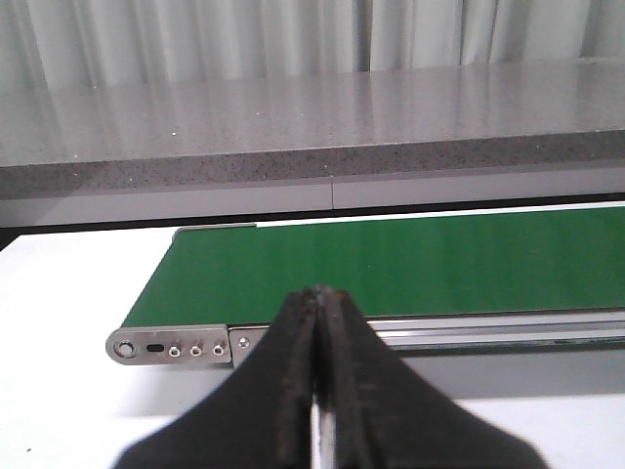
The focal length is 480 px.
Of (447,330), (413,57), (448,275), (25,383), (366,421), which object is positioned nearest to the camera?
(366,421)

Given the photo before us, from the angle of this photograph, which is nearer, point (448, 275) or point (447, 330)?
point (447, 330)

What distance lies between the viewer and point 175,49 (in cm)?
100.0

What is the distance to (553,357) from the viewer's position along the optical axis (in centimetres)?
36.9

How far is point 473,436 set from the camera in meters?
0.062

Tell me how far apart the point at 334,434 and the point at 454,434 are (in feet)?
0.070

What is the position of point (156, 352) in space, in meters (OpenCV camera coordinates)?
(-0.103, 0.092, 0.317)

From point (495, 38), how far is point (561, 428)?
863mm

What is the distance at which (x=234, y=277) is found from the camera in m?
0.374

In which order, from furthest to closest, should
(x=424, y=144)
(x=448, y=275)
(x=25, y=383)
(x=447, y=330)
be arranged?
(x=424, y=144) → (x=25, y=383) → (x=448, y=275) → (x=447, y=330)

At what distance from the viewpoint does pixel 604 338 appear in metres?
0.313

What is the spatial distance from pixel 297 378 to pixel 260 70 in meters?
1.013

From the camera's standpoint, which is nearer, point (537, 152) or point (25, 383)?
point (25, 383)

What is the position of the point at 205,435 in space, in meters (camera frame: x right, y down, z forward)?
(-0.014, 0.028, 0.061)

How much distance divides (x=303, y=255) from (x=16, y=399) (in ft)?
0.796

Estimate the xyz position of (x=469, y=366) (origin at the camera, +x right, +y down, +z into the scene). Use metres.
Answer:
(0.118, 0.116, 0.364)

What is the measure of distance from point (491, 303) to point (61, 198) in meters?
0.542

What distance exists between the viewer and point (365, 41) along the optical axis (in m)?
0.994

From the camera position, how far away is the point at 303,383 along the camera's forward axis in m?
0.080

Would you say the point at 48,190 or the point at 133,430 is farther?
the point at 48,190

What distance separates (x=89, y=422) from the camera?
1.110 feet

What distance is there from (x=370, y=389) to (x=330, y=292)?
4.3 cm

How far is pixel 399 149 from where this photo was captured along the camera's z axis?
0.583 meters
